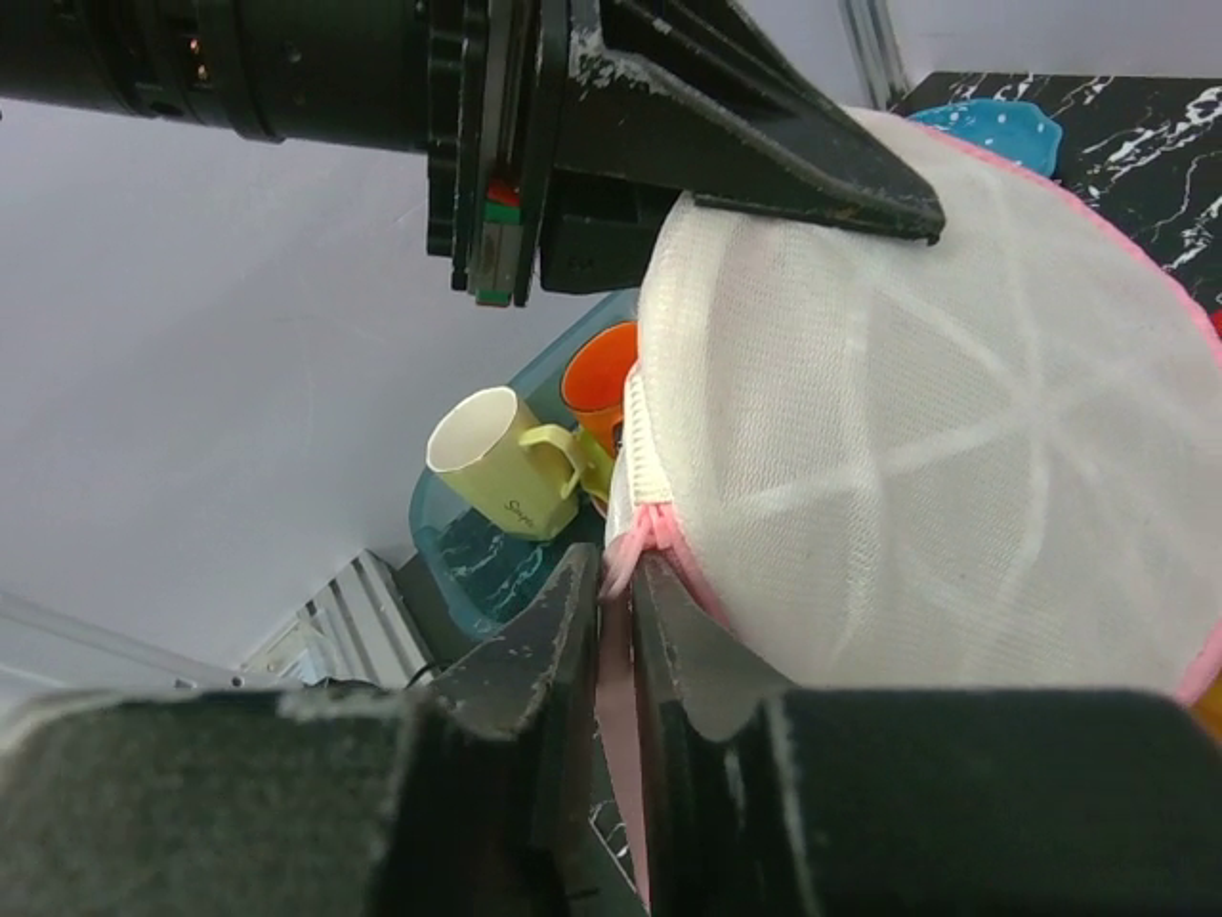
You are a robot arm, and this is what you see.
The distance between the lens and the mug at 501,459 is 0.529 meters.
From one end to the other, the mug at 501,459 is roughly 0.124 meters.
